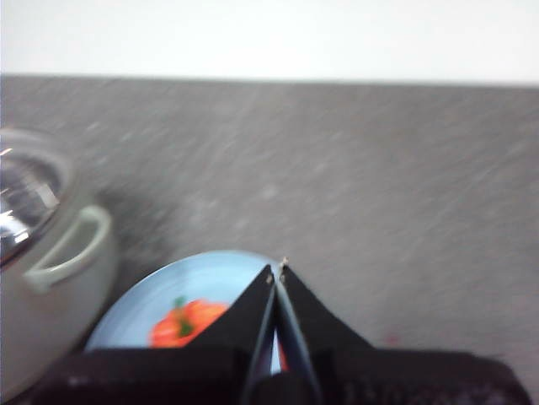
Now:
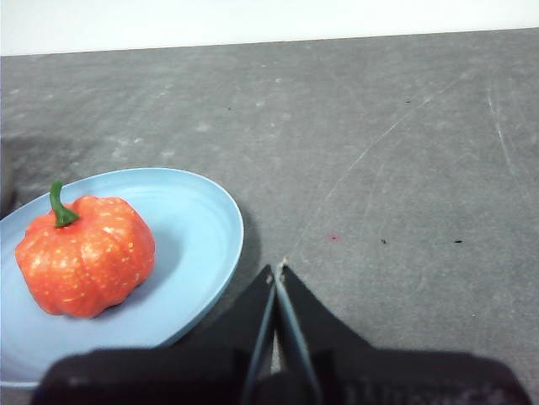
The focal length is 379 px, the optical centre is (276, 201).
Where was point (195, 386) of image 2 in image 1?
on the gripper
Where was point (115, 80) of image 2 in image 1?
[184, 122]
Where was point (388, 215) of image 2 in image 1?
[441, 320]
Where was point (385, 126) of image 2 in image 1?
[439, 210]
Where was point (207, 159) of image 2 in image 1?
[276, 233]
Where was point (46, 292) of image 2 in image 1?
hidden
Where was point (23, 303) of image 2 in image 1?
hidden
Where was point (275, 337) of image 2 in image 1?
on the gripper
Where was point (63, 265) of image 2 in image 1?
hidden
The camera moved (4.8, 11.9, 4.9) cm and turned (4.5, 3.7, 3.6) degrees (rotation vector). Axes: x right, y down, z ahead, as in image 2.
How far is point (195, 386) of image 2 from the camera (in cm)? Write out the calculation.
Same point in image 1: it moves with the camera, so can't triangulate
Depth by eye ≈ 5.3 cm
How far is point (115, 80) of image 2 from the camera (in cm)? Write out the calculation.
Same point in image 1: (184, 122)
Lens distortion: small
With the camera's turn undone = (184, 122) rotated by (-4.5, -3.7, -3.6) degrees = (155, 158)
Disparity in y = 158 - 80 = 78 px
Pixels from centre = 158 - 201 = -43 px
Depth = (focal length * move down - pixels from centre * move ahead) / disparity = (379 * 11.9 - (-43) * 4.9) / 78 = (4510.1 - (-210.7)) / 78 = 4720.8 / 78 = 60.5 cm
